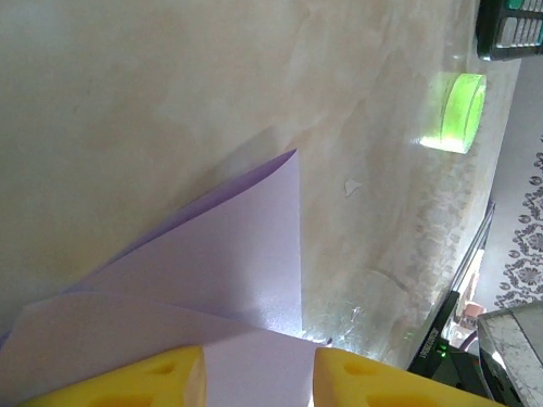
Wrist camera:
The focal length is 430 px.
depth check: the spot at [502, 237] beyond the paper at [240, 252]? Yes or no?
Yes
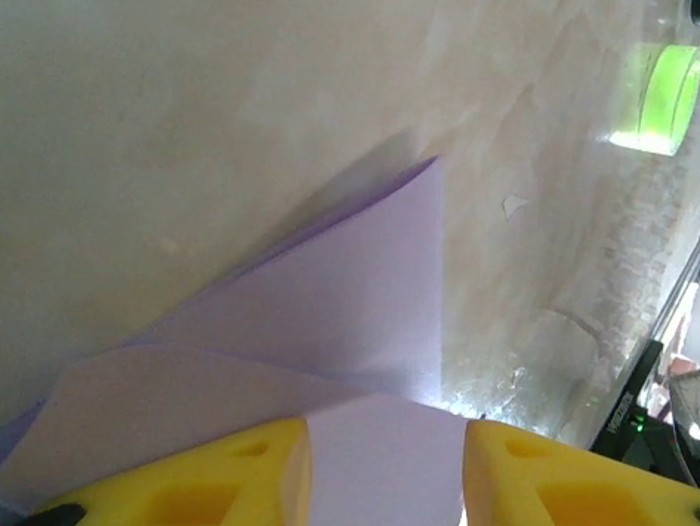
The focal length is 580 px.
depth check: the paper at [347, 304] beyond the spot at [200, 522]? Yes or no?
Yes
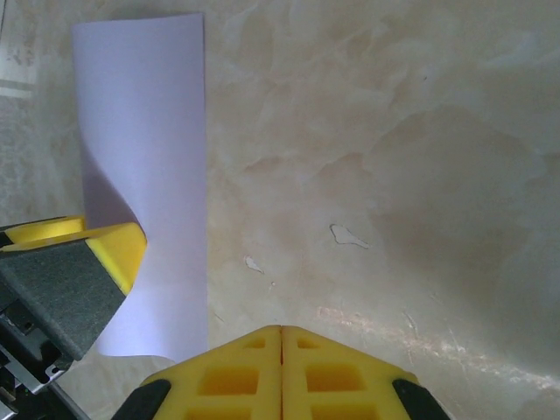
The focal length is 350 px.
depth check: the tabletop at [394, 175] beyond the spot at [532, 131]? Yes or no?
Yes
